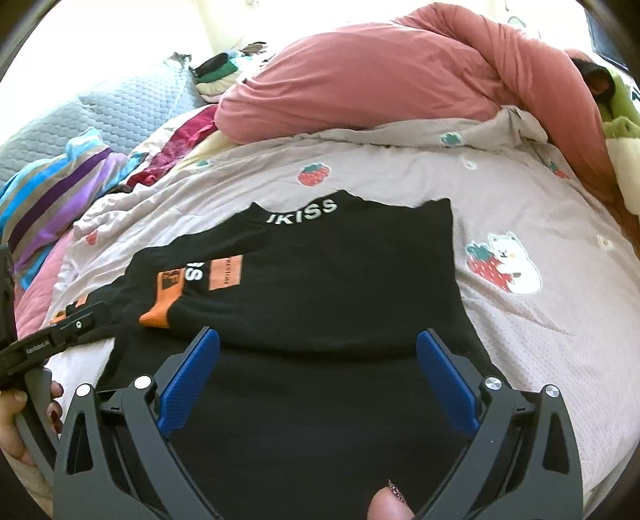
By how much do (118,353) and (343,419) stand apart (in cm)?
26.0

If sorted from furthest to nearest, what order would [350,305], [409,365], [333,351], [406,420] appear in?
[350,305] → [333,351] → [409,365] → [406,420]

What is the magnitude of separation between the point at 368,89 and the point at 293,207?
0.924 ft

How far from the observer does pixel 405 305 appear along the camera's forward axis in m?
0.204

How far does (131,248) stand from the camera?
1.262ft

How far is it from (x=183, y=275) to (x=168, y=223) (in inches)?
7.97

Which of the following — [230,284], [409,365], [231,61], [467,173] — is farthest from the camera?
[231,61]

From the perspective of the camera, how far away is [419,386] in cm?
15.4

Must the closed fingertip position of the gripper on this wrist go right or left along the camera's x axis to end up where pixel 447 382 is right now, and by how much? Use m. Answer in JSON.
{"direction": "right", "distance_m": 0.050}

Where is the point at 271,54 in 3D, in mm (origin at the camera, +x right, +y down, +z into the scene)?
(-424, -1886, 1586)

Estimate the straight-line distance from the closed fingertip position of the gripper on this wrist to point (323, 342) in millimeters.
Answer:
75

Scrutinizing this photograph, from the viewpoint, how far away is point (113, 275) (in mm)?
351

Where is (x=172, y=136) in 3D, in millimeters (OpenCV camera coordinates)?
(-576, -499, 747)

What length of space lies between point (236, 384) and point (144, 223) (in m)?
0.449

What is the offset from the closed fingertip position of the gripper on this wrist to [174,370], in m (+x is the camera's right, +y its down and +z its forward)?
(-0.056, 0.005, -0.054)

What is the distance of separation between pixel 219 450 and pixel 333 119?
1.786 feet

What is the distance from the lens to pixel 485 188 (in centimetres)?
29.3

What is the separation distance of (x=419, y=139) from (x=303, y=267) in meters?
0.327

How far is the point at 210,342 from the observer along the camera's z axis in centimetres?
10.6

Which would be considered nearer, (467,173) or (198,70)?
(467,173)

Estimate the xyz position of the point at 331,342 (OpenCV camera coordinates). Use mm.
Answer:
(11, 66, 196)

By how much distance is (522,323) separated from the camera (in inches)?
6.33

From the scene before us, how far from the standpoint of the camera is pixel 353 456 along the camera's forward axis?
0.121 metres

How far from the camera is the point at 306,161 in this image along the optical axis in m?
0.441

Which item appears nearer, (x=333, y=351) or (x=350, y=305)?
(x=333, y=351)

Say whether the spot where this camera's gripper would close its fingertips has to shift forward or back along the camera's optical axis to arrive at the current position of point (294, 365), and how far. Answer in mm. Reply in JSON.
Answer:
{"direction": "forward", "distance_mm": 60}

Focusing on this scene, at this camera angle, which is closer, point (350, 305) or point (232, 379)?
point (232, 379)
